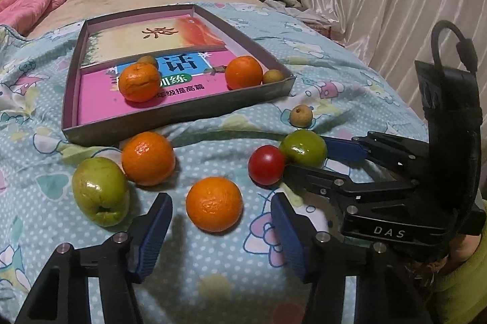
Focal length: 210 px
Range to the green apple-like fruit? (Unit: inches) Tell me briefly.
Roughly 4.1 inches.
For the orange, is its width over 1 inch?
Yep
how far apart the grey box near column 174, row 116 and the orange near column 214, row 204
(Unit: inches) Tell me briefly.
The distance is about 3.0 inches.
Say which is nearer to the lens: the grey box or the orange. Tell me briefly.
The nearer one is the orange.
